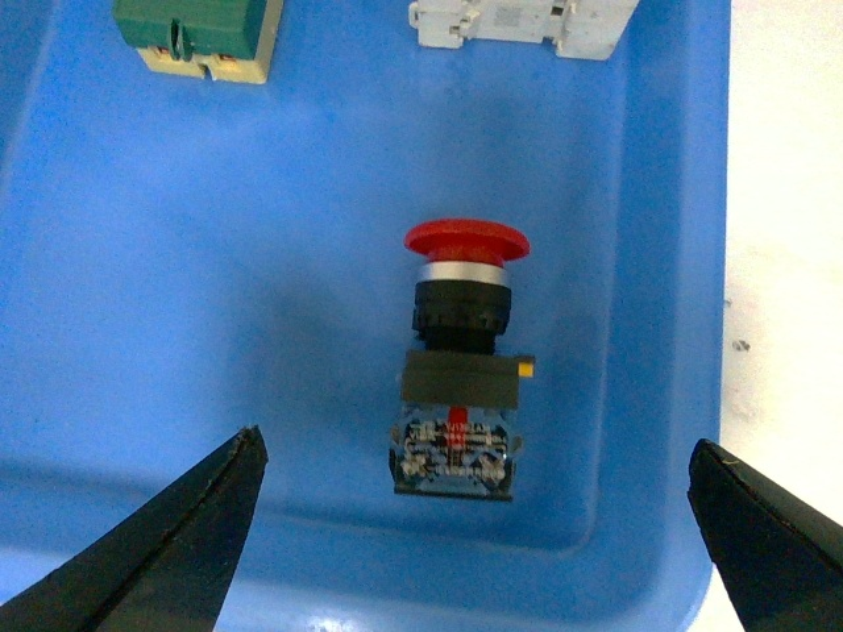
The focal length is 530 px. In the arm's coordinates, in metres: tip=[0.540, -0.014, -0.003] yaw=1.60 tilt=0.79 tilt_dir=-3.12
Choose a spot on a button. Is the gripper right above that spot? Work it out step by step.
Button: pixel (461, 370)
Where the gripper would land: (448, 443)
Offset right in the image ≈ 0.004 m
Offset up in the image ≈ 0.019 m
Image right, in the arm's axes = (cos(yaw), sin(yaw)) = (cos(1.60), sin(1.60)) = (-0.029, 1.000)
Image up, in the arm's axes = (-sin(yaw), cos(yaw)) = (-1.000, -0.029)
Move = offset right × image right + offset up × image up = 0.004 × (-0.029, 1.000) + 0.019 × (-1.000, -0.029) = (-0.019, 0.003) m
New position = tip + move = (0.540, -0.014) + (-0.019, 0.003) = (0.521, -0.011) m
Length of the move = √((-0.019)² + 0.003²) = 0.019 m
Lined up (within 0.02 m)? 0.019 < 0.02, so yes
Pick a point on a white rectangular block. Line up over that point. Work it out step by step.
White rectangular block: pixel (520, 20)
Where the gripper would land: (448, 443)
Offset right in the image ≈ 0.025 m
Offset up in the image ≈ 0.150 m
Image right, in the arm's axes = (cos(yaw), sin(yaw)) = (cos(1.60), sin(1.60)) = (-0.029, 1.000)
Image up, in the arm's axes = (-sin(yaw), cos(yaw)) = (-1.000, -0.029)
Move = offset right × image right + offset up × image up = 0.025 × (-0.029, 1.000) + 0.150 × (-1.000, -0.029) = (-0.151, 0.021) m
New position = tip + move = (0.540, -0.014) + (-0.151, 0.021) = (0.389, 0.007) m
Length of the move = √((-0.151)² + 0.021²) = 0.152 m
Lined up already (within 0.02 m)? 0.152 ≥ 0.02, so no
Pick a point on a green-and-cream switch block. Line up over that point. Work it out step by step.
Green-and-cream switch block: pixel (199, 26)
Where the gripper would land: (448, 443)
Offset right in the image ≈ -0.081 m
Offset up in the image ≈ 0.127 m
Image right, in the arm's axes = (cos(yaw), sin(yaw)) = (cos(1.60), sin(1.60)) = (-0.029, 1.000)
Image up, in the arm's axes = (-sin(yaw), cos(yaw)) = (-1.000, -0.029)
Move = offset right × image right + offset up × image up = -0.081 × (-0.029, 1.000) + 0.127 × (-1.000, -0.029) = (-0.125, -0.085) m
New position = tip + move = (0.540, -0.014) + (-0.125, -0.085) = (0.415, -0.099) m
Length of the move = √((-0.125)² + (-0.085)²) = 0.151 m
Lined up already (within 0.02 m)? 0.151 ≥ 0.02, so no
